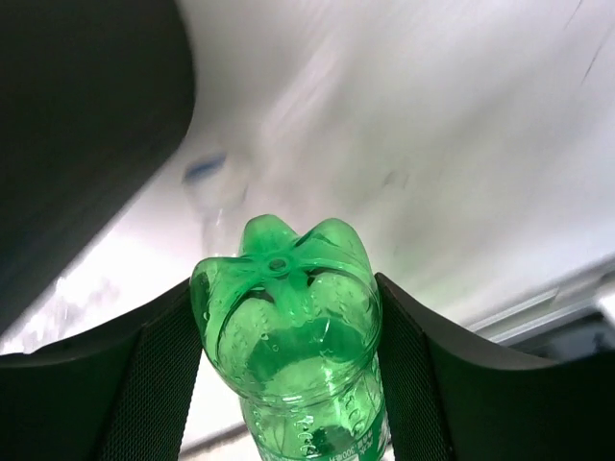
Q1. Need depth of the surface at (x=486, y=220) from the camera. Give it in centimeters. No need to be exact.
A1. about 23 cm

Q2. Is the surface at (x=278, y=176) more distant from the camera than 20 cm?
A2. yes

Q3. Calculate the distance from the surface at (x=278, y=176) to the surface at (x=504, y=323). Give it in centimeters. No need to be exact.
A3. about 20 cm

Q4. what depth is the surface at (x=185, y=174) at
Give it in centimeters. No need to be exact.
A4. about 26 cm

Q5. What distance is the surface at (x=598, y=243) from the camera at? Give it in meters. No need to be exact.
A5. about 0.23 m

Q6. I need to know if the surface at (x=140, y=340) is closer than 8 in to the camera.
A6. yes

